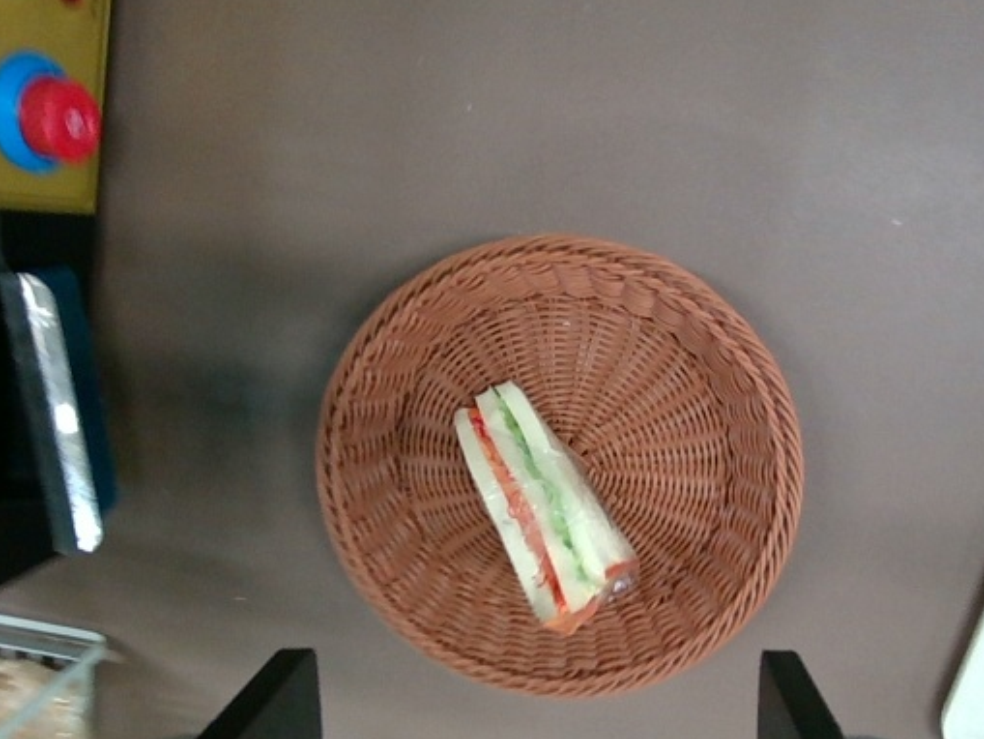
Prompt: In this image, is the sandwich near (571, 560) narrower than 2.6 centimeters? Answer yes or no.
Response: No

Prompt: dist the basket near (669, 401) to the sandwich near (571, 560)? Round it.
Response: 13 centimeters

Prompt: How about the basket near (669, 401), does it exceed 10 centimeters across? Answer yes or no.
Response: Yes

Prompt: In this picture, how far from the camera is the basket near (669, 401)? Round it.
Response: 48 centimeters

